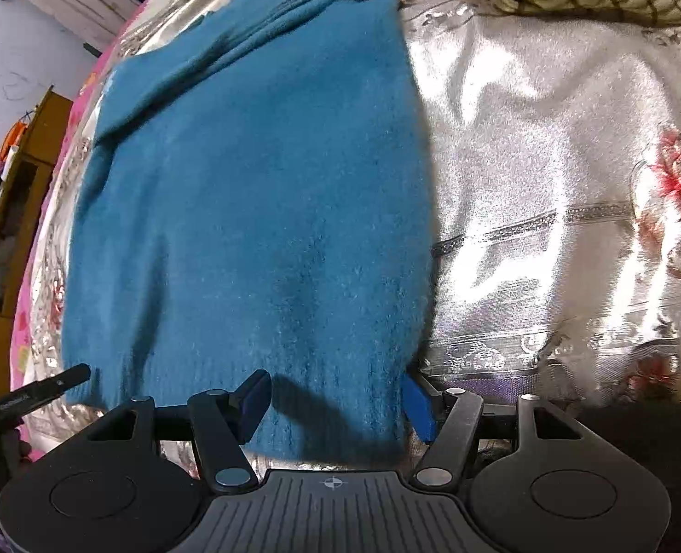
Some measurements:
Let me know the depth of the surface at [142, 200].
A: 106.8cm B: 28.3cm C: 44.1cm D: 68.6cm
B
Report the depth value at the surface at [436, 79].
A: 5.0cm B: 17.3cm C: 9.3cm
B
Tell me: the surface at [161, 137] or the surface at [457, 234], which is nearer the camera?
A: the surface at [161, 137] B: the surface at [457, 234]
B
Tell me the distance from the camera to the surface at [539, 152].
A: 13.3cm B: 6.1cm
A
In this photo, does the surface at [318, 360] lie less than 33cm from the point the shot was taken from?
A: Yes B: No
A
